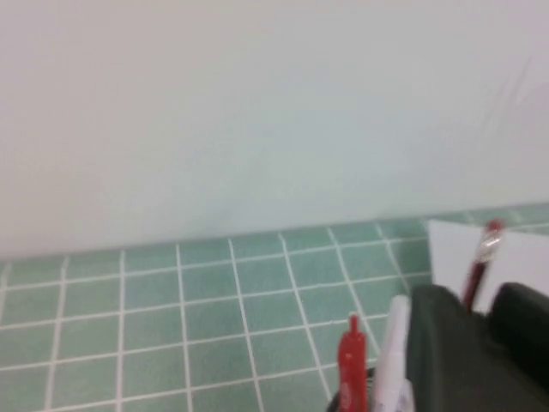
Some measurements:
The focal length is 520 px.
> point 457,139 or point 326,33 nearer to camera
point 326,33
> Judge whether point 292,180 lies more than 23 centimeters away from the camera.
yes
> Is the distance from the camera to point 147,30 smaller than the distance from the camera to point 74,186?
yes
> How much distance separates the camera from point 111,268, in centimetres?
approx. 50.4 centimeters
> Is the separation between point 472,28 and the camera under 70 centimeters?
yes
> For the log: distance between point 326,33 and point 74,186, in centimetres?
approx. 25.6 centimeters
